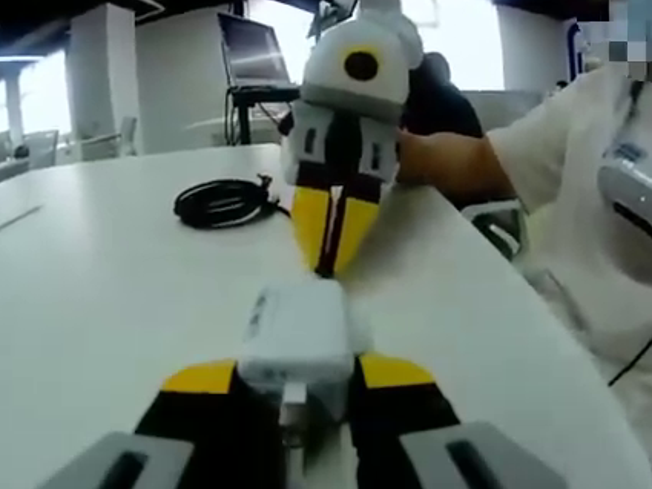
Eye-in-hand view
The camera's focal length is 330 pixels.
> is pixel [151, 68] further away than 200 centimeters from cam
yep
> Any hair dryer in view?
nope
